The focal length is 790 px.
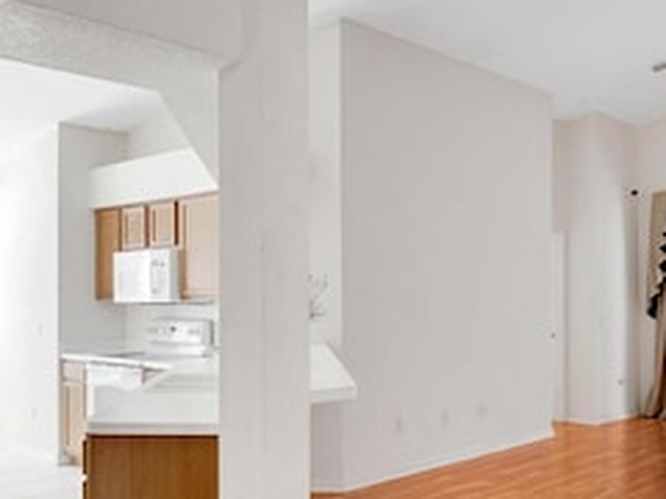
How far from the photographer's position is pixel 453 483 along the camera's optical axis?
5609 mm

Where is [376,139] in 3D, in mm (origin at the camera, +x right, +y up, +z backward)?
(288, 764, -5691)

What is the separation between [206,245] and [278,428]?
3607 mm

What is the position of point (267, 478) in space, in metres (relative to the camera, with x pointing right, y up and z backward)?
(-0.21, -0.72, -2.44)

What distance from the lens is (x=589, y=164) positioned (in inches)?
333

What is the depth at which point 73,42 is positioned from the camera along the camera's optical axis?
2.25 metres

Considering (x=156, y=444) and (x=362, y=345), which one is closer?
(x=156, y=444)

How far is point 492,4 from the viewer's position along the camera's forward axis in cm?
564

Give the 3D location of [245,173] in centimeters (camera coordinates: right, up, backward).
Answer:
(-29, 24, -253)

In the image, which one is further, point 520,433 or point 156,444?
point 520,433

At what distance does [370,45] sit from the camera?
5687 mm

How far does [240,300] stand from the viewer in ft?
8.27

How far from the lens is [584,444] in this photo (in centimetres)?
714

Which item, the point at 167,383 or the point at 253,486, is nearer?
the point at 253,486

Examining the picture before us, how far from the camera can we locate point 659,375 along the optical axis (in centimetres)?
865

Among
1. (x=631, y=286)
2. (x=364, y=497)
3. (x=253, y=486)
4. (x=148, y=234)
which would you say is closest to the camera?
(x=253, y=486)

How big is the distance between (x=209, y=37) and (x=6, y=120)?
458 centimetres

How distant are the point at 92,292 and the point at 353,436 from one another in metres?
2.94

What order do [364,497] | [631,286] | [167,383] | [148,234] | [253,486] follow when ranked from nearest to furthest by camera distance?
[253,486] < [167,383] < [364,497] < [148,234] < [631,286]

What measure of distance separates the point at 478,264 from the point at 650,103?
3.17 metres

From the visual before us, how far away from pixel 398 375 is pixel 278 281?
11.2 ft

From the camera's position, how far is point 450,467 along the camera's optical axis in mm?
6140

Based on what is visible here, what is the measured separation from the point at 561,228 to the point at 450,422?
3226mm
